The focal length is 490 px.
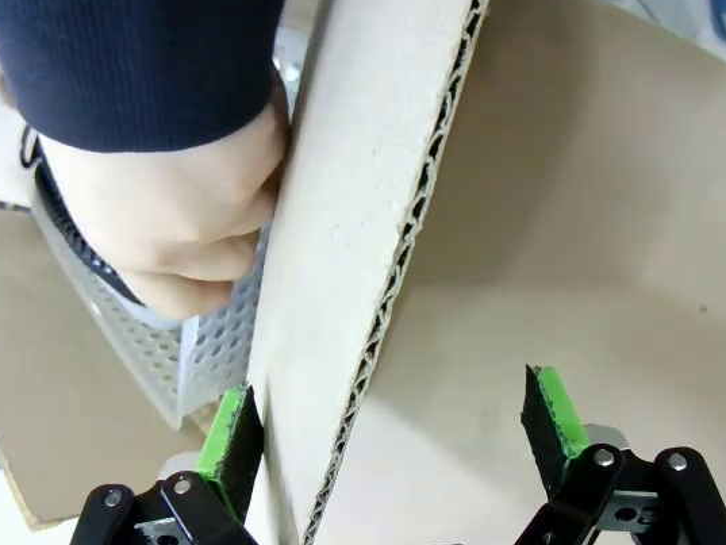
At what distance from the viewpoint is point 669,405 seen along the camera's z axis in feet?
0.626

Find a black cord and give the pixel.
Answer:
(66, 226)

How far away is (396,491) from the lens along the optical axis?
1.054ft

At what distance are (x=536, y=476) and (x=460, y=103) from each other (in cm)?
20.2

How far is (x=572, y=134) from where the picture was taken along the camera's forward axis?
197 mm

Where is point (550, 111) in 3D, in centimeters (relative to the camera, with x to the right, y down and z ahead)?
(8.3, -7.2, 20.1)

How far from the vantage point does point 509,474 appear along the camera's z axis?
258 millimetres

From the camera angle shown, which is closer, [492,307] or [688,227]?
[688,227]

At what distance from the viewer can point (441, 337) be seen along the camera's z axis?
0.879 feet

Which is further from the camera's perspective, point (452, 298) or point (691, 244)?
point (452, 298)

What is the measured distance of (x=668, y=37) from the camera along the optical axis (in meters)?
0.158

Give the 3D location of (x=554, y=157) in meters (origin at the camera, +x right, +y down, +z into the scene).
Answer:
(0.085, -0.051, 0.205)

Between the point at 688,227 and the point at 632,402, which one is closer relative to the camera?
the point at 688,227

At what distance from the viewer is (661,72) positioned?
164 mm

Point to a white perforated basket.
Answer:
(196, 346)

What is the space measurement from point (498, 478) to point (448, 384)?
0.064 meters

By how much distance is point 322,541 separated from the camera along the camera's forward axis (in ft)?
1.320

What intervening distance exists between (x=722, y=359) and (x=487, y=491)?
159mm

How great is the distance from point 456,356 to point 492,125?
12.4cm
